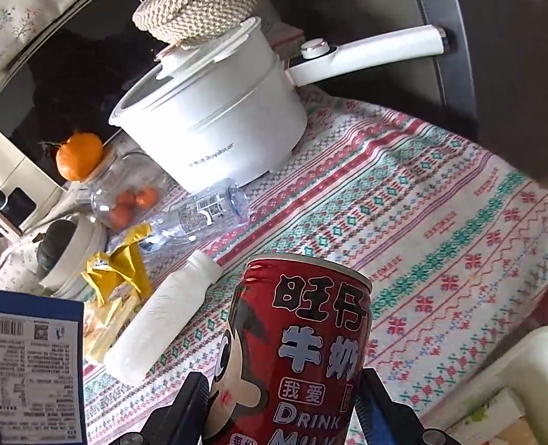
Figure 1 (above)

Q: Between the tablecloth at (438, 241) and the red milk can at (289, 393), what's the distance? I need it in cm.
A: 22.7
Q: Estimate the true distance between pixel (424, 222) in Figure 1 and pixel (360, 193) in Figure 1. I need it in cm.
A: 8.0
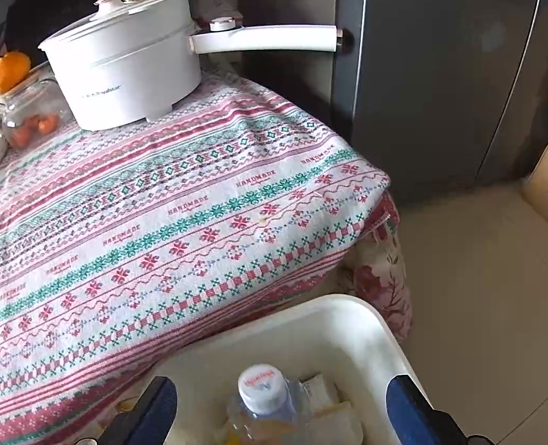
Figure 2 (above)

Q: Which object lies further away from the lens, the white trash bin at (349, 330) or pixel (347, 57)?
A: pixel (347, 57)
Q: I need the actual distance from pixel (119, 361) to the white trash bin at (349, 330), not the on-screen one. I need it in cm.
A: 21.1
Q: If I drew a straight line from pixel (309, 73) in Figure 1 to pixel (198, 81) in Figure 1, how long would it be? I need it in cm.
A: 14.2
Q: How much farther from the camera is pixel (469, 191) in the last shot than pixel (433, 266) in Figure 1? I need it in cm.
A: 52.6
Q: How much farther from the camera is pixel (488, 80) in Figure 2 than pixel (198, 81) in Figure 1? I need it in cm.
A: 18.0
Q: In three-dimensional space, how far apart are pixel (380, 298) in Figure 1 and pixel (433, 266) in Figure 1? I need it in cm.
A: 5.4
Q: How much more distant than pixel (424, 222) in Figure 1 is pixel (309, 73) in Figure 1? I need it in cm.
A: 10.1
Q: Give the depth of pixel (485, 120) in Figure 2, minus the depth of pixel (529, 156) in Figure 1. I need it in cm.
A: 9.9
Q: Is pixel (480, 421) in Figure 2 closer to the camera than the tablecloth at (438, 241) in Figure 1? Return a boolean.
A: False
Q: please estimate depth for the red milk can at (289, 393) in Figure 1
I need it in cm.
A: 8.0
